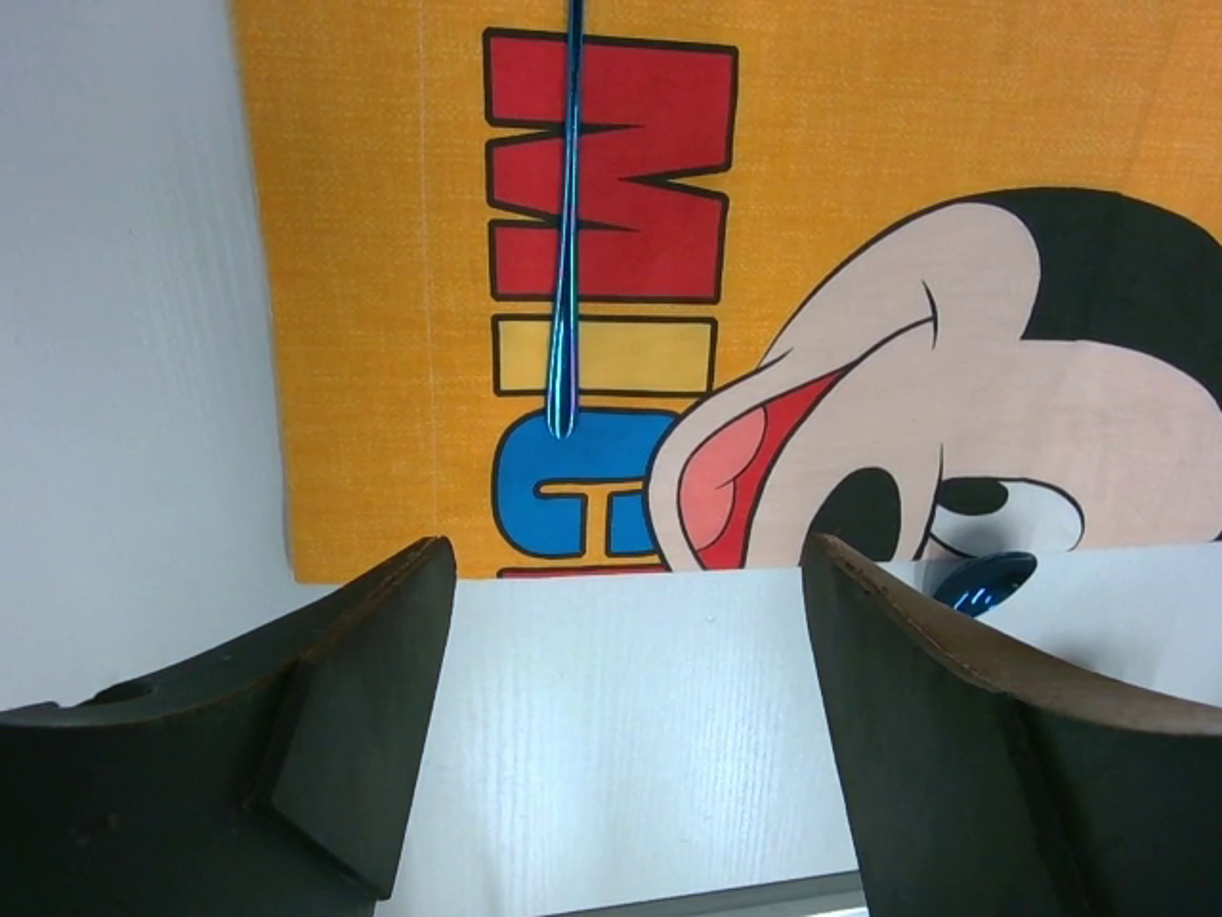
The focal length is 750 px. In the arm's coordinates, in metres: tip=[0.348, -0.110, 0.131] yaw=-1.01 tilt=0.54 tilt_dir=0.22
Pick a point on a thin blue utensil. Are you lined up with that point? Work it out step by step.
Thin blue utensil: pixel (562, 358)
Going straight down, the gripper lands at: (563, 402)
Error right in the picture ≈ -0.001 m
Error up in the picture ≈ 0.016 m
Picture right, in the arm's axes = (cos(yaw), sin(yaw)) = (cos(-1.01), sin(-1.01)) = (0.532, -0.847)
Picture up, in the arm's axes = (-sin(yaw), cos(yaw)) = (0.847, 0.532)
Move = error right × picture right + error up × picture up = -0.001 × (0.532, -0.847) + 0.016 × (0.847, 0.532) = (0.013, 0.009) m
Goal = tip + move = (0.348, -0.110) + (0.013, 0.009) = (0.361, -0.101) m
Distance to move = √(0.013² + 0.009²) = 0.016 m
Lined up (within 0.02 m)? 0.016 < 0.02, so yes
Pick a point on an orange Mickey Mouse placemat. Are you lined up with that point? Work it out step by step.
Orange Mickey Mouse placemat: pixel (902, 276)
Going straight down, the gripper lands at: (563, 402)
Error right in the picture ≈ 0.117 m
Error up in the picture ≈ 0.039 m
Picture right, in the arm's axes = (cos(yaw), sin(yaw)) = (cos(-1.01), sin(-1.01)) = (0.532, -0.847)
Picture up, in the arm's axes = (-sin(yaw), cos(yaw)) = (0.847, 0.532)
Move = error right × picture right + error up × picture up = 0.117 × (0.532, -0.847) + 0.039 × (0.847, 0.532) = (0.095, -0.078) m
Goal = tip + move = (0.348, -0.110) + (0.095, -0.078) = (0.443, -0.188) m
Distance to move = √(0.095² + (-0.078)²) = 0.123 m
Lined up (within 0.02 m)? 0.123 ≥ 0.02, so no
